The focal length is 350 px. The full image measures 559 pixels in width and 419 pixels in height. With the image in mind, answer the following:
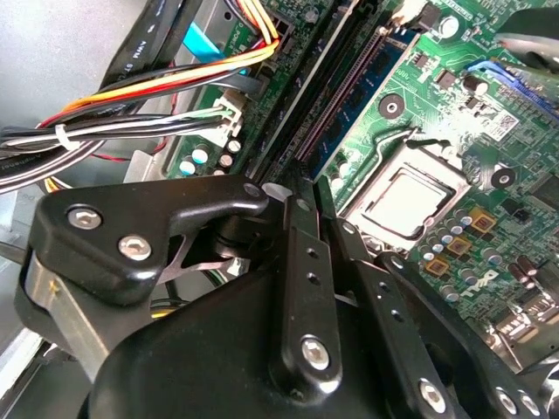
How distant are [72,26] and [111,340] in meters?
0.164

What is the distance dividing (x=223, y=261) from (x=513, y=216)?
16.7 centimetres

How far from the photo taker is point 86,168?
19.9cm

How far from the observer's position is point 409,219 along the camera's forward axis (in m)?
0.189

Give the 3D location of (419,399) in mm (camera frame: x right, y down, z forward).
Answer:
(26, 36, 64)

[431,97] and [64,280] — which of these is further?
[431,97]

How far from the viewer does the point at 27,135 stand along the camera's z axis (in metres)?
0.115

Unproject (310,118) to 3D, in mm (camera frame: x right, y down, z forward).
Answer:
(15, -41, 160)

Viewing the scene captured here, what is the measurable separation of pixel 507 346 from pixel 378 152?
173 mm

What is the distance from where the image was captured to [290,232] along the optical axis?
107mm

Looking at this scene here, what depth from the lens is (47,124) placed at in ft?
0.385

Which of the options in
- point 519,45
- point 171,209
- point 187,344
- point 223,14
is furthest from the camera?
point 223,14

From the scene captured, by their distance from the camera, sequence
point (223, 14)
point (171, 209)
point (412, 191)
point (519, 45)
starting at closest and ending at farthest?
point (171, 209), point (519, 45), point (223, 14), point (412, 191)

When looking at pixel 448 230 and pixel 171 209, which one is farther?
pixel 448 230

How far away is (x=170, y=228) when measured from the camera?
0.088 metres

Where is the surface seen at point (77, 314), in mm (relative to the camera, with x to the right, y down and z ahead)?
(-40, 21, 67)

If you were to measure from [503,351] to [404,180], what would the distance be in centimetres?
15.5

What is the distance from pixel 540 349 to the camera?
0.723 ft

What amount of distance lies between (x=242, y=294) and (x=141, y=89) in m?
0.075

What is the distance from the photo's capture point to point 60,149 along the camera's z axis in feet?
0.410

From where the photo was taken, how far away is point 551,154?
0.566 ft

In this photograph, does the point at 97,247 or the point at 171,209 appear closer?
the point at 97,247
